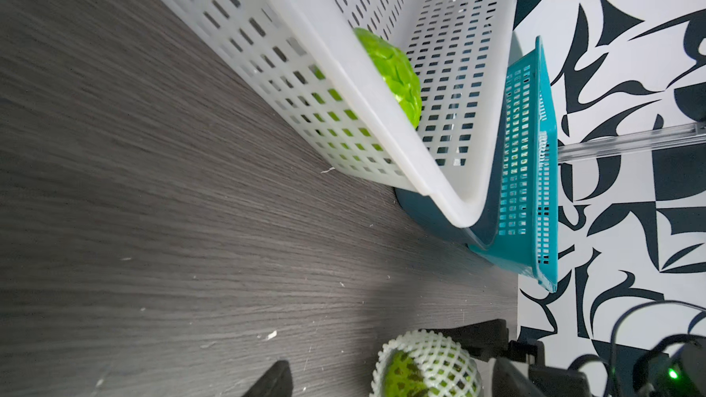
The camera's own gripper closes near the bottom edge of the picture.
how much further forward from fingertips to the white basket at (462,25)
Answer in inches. 9.5 in ahead.
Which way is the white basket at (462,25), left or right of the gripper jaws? My answer: right.
